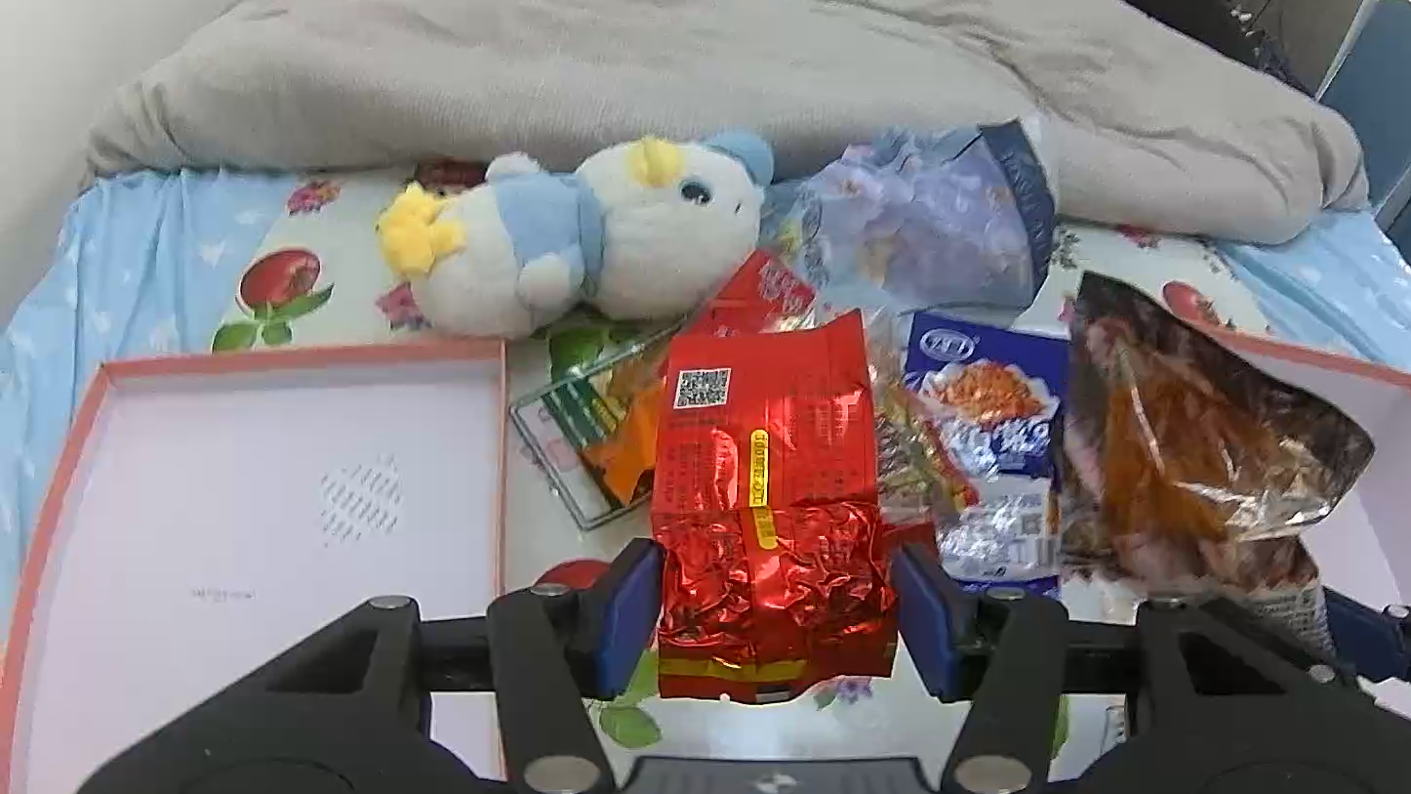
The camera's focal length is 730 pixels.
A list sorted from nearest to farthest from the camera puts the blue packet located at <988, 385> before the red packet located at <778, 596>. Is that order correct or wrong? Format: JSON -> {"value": "wrong"}
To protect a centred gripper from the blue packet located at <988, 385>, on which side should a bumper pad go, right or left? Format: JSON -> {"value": "right"}
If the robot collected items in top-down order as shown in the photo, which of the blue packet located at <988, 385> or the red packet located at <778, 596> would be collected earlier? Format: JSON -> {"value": "the blue packet"}
